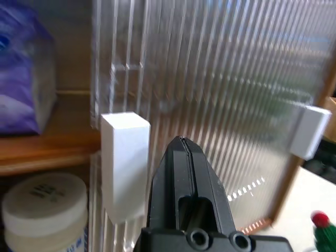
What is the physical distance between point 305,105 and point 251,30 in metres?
0.13

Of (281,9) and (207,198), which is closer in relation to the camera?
(207,198)

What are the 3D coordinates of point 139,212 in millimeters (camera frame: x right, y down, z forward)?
(-14, 42, 99)

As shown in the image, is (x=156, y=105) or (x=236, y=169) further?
(x=236, y=169)

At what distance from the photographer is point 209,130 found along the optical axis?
16.8 cm

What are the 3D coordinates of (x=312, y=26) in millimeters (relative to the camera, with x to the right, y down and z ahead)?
(133, -93, 188)

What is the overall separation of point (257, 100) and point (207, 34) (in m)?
0.09

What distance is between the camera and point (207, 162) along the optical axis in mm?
85

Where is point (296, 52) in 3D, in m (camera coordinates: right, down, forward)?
(0.119, -0.069, 0.190)

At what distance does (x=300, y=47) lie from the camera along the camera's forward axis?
191mm

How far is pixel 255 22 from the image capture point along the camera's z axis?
0.496ft

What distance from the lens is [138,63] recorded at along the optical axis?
115 millimetres

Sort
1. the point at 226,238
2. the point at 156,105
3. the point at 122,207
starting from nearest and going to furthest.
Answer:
1. the point at 226,238
2. the point at 122,207
3. the point at 156,105

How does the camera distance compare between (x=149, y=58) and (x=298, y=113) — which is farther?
(x=298, y=113)

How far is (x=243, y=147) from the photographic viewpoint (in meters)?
0.20

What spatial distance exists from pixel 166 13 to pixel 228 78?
0.229ft

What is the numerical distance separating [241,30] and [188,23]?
47mm

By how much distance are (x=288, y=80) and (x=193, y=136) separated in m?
0.12

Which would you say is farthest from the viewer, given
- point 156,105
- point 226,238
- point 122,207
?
point 156,105

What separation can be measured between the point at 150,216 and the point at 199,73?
104 millimetres

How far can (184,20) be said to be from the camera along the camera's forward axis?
0.395 ft

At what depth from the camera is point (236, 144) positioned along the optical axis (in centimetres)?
19.4

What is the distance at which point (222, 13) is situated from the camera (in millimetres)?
133
